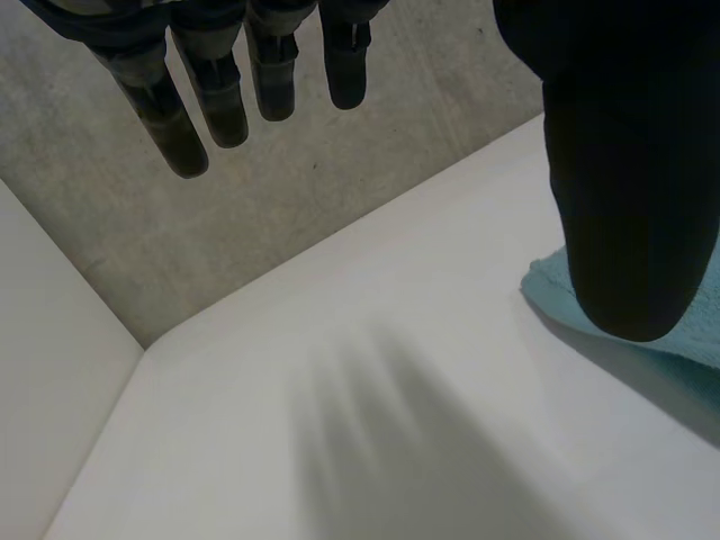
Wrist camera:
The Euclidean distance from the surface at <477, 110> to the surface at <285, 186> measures 31.3 centimeters.
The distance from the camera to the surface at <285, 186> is 64.2 centimeters.
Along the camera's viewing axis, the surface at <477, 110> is 67.1 centimeters out.
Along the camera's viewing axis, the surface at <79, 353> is 50.3 centimeters out.
